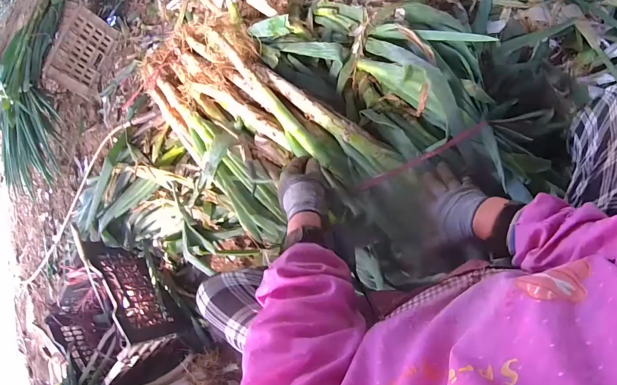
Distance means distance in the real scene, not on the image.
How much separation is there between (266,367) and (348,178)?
408 millimetres

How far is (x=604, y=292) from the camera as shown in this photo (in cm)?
19.2

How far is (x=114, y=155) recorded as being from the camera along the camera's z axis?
99.2cm

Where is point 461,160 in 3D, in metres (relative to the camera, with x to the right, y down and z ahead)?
(0.261, -0.054, 0.571)

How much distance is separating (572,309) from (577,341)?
37mm

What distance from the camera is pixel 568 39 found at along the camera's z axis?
0.744 metres

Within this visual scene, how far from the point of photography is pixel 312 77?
82.2cm

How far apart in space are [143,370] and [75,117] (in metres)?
1.171

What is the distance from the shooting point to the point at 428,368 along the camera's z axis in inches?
9.87

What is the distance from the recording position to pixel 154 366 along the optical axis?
3.375ft

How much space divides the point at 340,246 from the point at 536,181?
33.6 centimetres

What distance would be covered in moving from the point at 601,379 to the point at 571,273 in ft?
0.413

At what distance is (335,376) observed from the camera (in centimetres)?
30.1

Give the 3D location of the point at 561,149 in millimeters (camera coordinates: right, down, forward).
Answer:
(492, -81, 571)

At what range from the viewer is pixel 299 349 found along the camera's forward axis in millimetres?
352

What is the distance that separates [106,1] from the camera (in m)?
1.496

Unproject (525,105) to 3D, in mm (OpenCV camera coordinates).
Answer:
(506, -207, 711)
